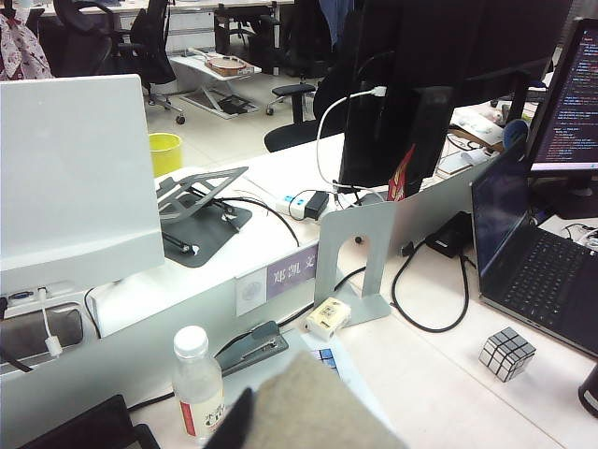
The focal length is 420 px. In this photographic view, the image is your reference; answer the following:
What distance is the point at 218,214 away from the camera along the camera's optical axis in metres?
1.010

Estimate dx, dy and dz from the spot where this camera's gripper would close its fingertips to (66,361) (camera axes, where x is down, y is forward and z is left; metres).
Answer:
(0.133, 0.443, 0.294)

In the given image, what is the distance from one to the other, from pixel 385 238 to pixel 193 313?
1.241ft

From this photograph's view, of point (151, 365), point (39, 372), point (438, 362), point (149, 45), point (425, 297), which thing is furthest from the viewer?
point (149, 45)

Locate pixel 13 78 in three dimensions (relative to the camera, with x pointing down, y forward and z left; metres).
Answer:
(-0.845, 2.430, 1.681)

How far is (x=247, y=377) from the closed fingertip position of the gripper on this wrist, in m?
0.663

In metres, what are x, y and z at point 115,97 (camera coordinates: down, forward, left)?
(-0.165, 0.550, 0.247)

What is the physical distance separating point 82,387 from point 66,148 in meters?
0.321

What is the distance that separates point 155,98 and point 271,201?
10.659 ft

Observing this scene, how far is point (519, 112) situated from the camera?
1.234 metres

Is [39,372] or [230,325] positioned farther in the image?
[230,325]

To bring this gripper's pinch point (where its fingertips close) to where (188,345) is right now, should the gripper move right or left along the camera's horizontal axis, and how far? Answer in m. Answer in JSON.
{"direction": "left", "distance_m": 0.136}

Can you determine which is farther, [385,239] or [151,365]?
[385,239]

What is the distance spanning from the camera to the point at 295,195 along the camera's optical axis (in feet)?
3.764

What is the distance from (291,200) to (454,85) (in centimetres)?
48.1

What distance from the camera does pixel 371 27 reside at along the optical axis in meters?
0.876

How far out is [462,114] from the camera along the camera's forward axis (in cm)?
134.1

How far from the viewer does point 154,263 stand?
728 mm

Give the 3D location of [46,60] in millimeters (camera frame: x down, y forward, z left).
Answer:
(-991, 2550, 1564)

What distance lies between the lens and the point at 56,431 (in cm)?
53.7

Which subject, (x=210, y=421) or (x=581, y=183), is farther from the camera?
(x=581, y=183)

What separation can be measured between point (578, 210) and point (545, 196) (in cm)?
9.5

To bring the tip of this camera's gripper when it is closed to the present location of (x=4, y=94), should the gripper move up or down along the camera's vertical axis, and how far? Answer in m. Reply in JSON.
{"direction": "up", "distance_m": 0.190}

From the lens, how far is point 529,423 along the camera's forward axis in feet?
2.229

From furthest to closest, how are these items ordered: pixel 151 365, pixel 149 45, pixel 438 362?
pixel 149 45 > pixel 438 362 > pixel 151 365

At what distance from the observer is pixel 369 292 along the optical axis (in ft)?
2.918

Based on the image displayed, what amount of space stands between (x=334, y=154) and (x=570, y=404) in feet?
3.204
